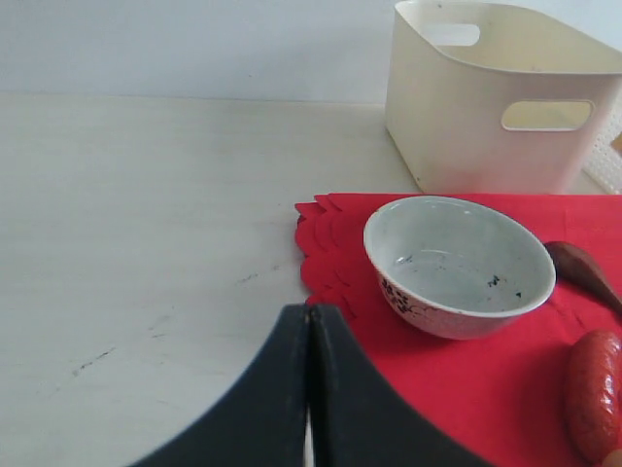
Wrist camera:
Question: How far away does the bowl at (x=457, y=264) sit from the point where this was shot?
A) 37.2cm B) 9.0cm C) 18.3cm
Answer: A

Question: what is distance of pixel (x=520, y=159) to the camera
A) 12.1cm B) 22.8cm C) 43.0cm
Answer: C

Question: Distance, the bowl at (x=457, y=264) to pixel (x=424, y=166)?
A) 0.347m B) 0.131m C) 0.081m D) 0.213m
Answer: B

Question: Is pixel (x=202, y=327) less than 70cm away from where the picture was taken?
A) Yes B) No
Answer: A

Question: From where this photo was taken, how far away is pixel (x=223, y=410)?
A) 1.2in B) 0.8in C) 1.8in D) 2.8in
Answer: D

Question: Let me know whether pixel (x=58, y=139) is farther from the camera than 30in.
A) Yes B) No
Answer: B

